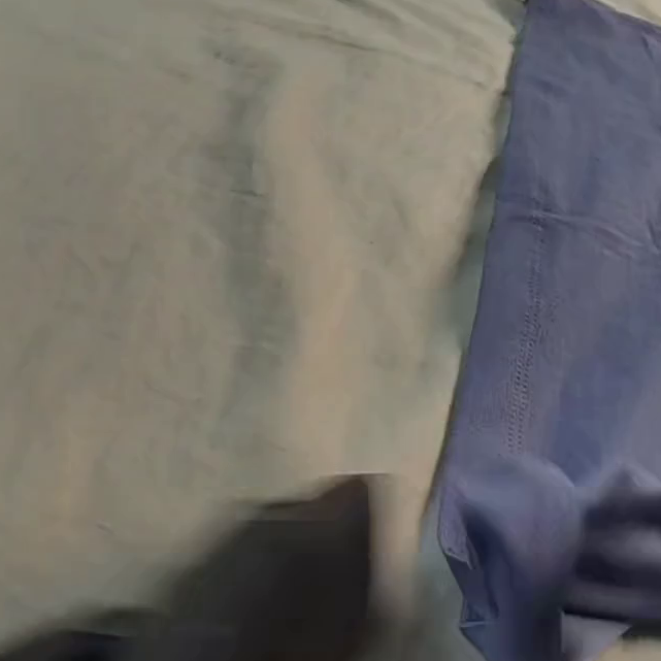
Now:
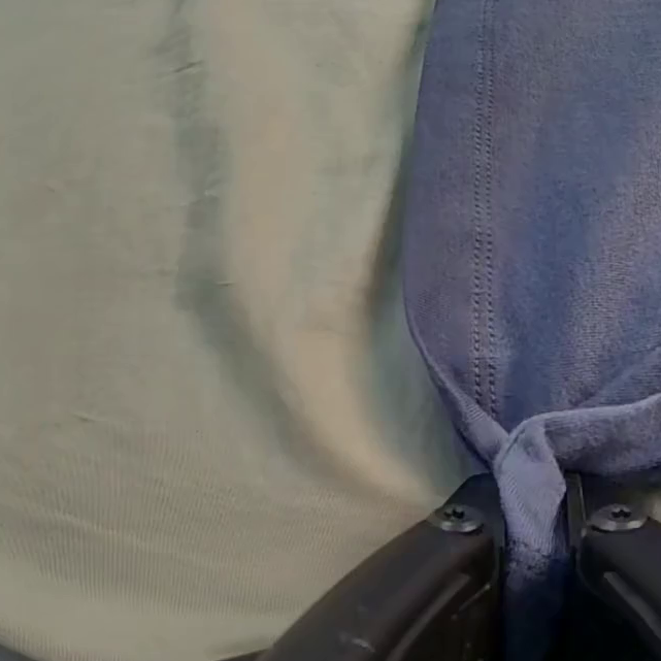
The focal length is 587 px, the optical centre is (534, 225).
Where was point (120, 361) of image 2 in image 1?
[150, 482]
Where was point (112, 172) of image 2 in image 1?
[153, 272]
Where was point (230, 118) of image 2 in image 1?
[285, 268]
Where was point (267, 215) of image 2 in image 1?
[318, 387]
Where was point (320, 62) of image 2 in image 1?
[376, 242]
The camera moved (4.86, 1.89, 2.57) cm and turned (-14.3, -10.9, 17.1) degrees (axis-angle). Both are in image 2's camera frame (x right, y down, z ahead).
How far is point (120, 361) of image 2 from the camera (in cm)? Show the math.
Same point in image 1: (150, 482)
Lens distortion: too large to triangulate
Depth ≈ 11.6 cm
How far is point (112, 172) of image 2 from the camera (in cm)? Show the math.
Same point in image 1: (153, 272)
Lens distortion: too large to triangulate
Depth ≈ 15.3 cm
